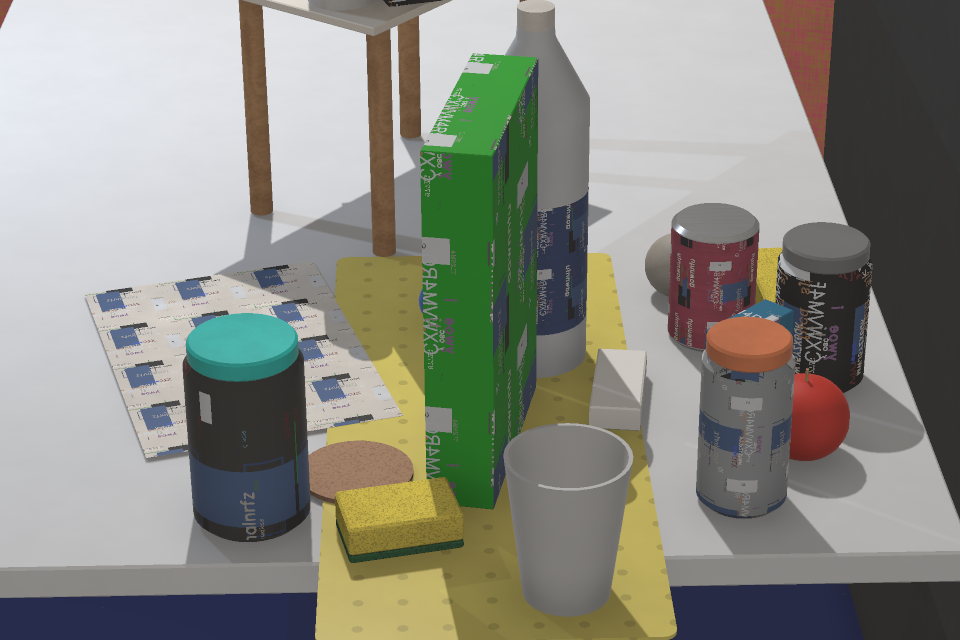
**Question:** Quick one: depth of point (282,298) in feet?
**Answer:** Approximately 6.8 feet.

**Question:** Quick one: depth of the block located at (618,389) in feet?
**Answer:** Approximately 6.1 feet.

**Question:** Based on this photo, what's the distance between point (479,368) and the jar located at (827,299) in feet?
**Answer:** Approximately 1.1 feet.

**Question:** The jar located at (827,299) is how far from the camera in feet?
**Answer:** Approximately 6.1 feet.

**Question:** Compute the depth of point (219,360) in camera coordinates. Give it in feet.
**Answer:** Approximately 5.4 feet.

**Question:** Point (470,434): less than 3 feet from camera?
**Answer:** Nope.

